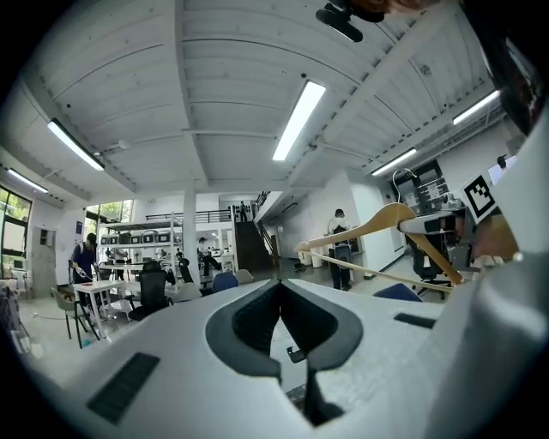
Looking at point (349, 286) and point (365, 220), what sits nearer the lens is point (349, 286).
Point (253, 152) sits 220 cm from the camera.
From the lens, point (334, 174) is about 331 cm away.
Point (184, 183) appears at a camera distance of 257 cm.
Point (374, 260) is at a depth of 263 cm.
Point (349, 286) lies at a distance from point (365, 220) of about 160 cm.
